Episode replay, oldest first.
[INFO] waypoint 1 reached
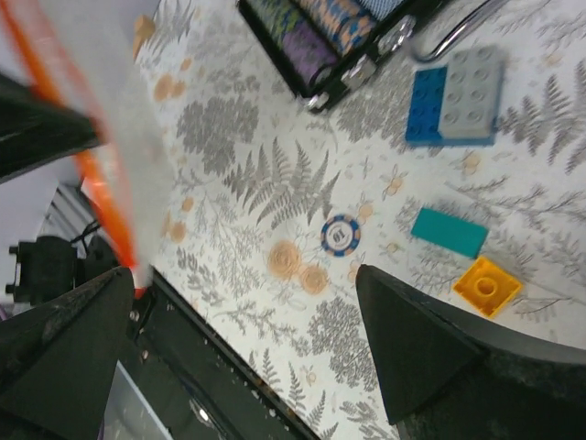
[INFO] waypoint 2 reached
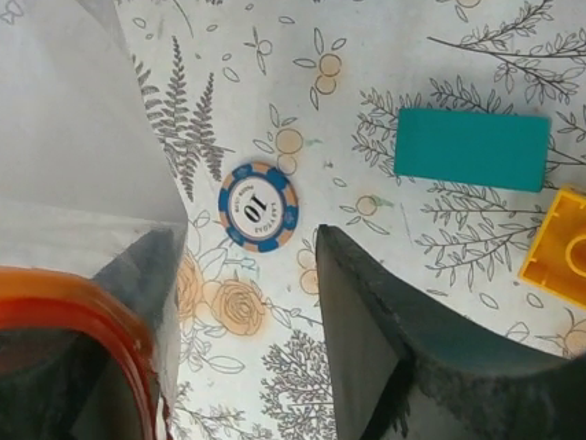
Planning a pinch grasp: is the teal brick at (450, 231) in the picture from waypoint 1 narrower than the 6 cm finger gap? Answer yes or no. yes
